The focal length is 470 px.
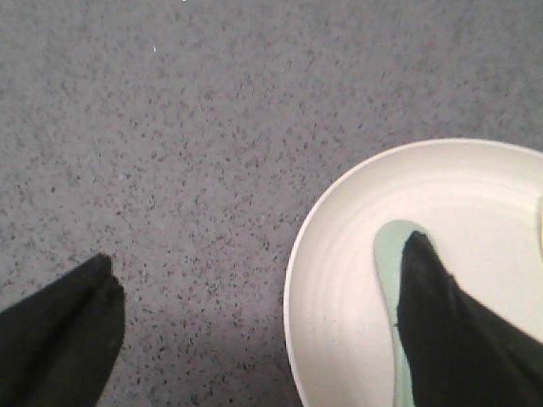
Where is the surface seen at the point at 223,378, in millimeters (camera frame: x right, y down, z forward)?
(-25, 91, 245)

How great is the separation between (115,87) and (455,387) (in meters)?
0.33

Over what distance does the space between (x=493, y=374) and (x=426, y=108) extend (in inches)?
11.78

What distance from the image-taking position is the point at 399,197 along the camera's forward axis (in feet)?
0.97

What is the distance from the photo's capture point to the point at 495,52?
1.249ft

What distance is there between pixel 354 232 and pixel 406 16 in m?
0.23

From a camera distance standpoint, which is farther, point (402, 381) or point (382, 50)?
point (382, 50)

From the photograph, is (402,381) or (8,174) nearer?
(402,381)

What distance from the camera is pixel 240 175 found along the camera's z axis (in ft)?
1.03

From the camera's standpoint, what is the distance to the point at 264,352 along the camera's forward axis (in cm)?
25.4

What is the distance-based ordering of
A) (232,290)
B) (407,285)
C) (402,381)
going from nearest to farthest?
(407,285) < (402,381) < (232,290)

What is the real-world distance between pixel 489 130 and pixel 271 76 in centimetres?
16.6

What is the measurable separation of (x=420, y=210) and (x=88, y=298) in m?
0.24

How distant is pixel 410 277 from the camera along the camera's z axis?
10.8 centimetres

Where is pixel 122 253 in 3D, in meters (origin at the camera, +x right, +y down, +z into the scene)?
(-0.089, 0.030, 0.281)

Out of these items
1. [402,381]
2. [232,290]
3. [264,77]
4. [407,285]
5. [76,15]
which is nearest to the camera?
[407,285]

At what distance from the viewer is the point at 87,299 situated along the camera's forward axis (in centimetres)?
9.1

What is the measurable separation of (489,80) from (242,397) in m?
0.29

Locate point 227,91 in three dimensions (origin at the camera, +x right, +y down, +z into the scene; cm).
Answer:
(-3.3, -8.5, 35.4)

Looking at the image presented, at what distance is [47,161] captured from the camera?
1.039ft

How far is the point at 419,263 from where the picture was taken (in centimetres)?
10.5

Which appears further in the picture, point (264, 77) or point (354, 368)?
point (264, 77)

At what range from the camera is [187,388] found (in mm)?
243
